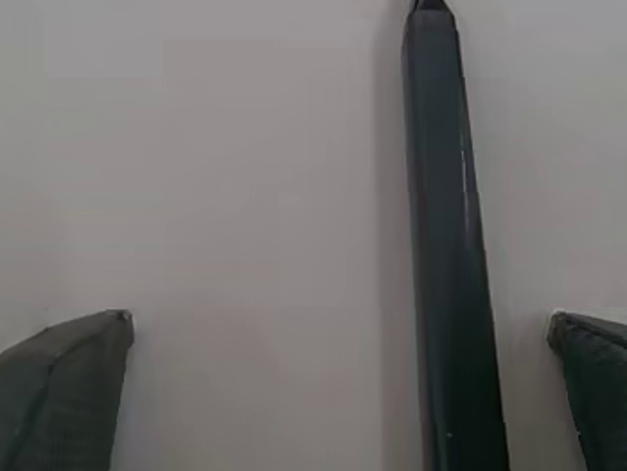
Operator: Can you tell how far the point at <591, 358> is from the camera, in m? Roughly is fine.
Robot: 0.09
Operator: What's the distance from my viewpoint to the point at <326, 299>, in m? Roughly is fine.
Robot: 0.10
Operator: Camera distance of the point at <284, 453>, in m? Roughly is fine.
Robot: 0.09
Operator: In three-dimensional space, how far apart are the point at <220, 266> and the point at <538, 470>, in m? Roughly is fine.
Robot: 0.05
Operator: What's the camera's distance to the point at <489, 297>, in m? Roughly is fine.
Robot: 0.10
Operator: I want to know how far the point at <489, 297> is from the point at <326, 299>. Use m. Roughly is fine.
Robot: 0.02
Operator: What's the depth of the point at <141, 441> in this frame, in m? Roughly is fine.
Robot: 0.09
